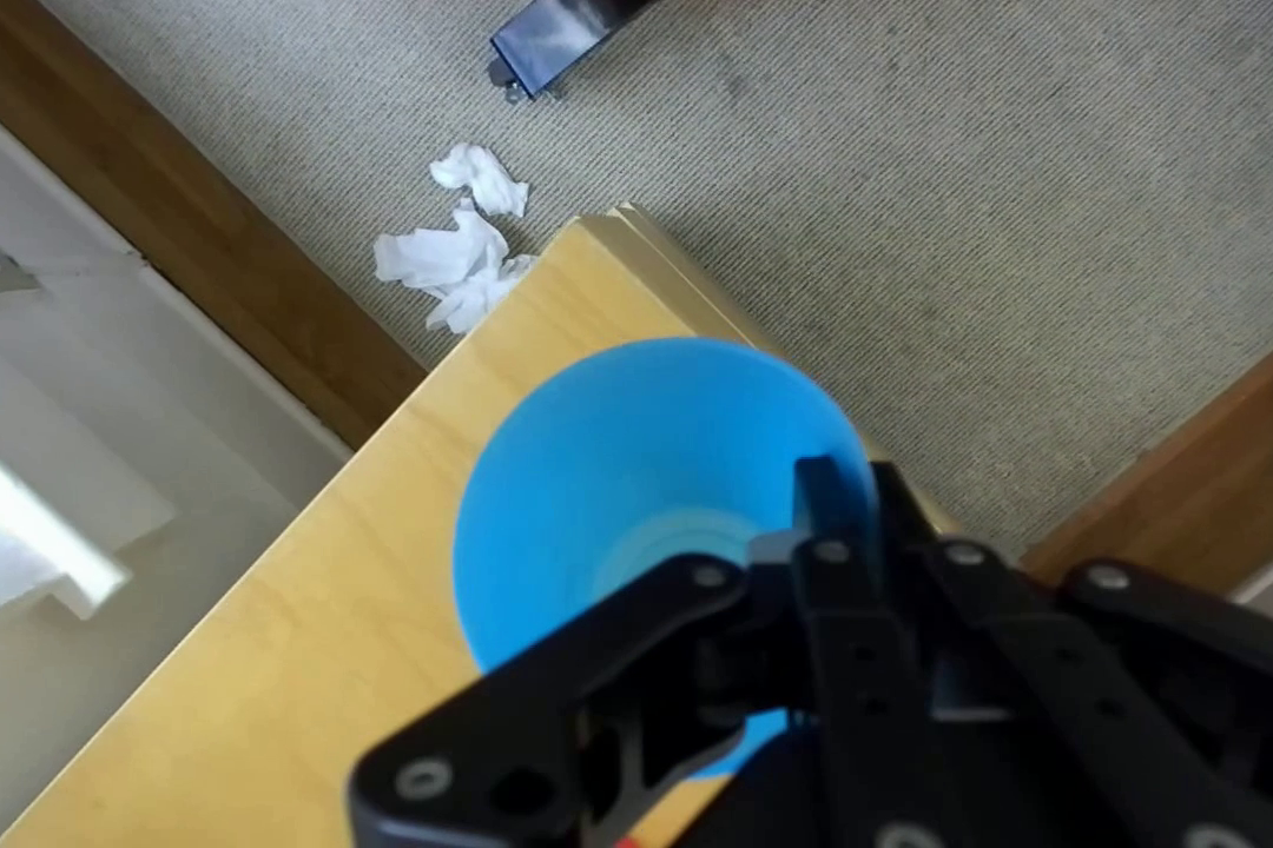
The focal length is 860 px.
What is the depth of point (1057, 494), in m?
1.117
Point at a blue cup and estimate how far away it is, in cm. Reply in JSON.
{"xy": [634, 469], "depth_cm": 18.5}
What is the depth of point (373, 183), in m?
1.045
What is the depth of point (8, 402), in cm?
71.0
